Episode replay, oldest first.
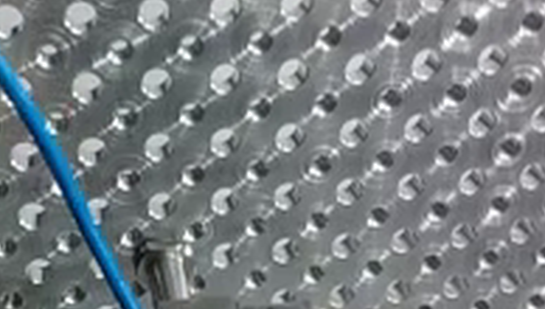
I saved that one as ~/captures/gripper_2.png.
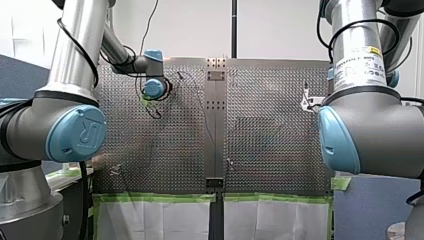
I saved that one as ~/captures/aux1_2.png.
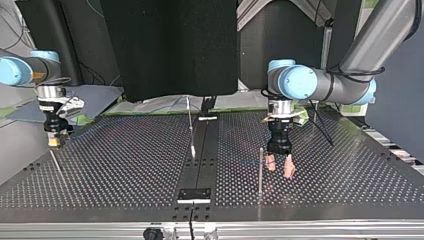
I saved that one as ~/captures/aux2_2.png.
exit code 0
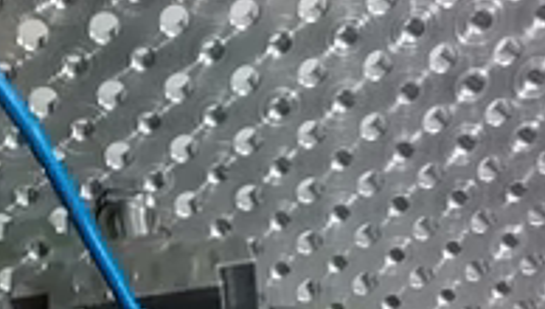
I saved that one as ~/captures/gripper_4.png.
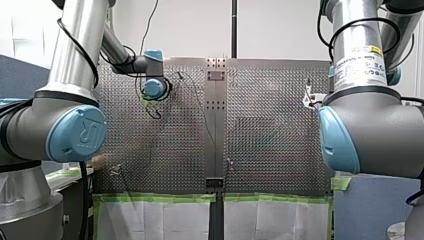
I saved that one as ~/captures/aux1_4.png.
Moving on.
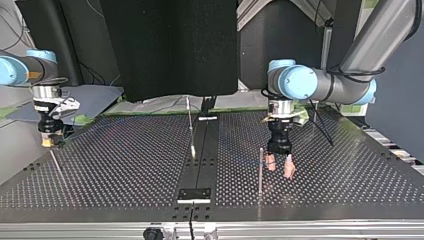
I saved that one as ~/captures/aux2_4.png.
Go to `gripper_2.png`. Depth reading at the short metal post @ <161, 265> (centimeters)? 26.0 centimetres
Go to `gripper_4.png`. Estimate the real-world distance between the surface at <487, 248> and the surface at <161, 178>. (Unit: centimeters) 11.8 centimetres
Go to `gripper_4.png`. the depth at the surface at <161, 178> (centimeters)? 26.3 centimetres
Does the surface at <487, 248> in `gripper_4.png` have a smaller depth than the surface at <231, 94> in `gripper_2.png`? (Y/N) N
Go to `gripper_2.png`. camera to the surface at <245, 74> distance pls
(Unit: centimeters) 25.0 centimetres
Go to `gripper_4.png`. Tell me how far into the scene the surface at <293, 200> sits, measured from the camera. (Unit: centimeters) 27.6 centimetres
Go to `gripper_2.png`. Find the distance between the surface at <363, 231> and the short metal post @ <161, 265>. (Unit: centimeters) 6.8 centimetres
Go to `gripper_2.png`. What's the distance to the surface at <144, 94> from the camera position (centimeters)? 24.5 centimetres
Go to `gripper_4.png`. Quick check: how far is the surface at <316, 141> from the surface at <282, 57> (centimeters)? 3.1 centimetres
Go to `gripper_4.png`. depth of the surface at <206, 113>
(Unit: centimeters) 25.7 centimetres
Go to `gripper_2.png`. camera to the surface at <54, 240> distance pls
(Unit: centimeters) 25.9 centimetres
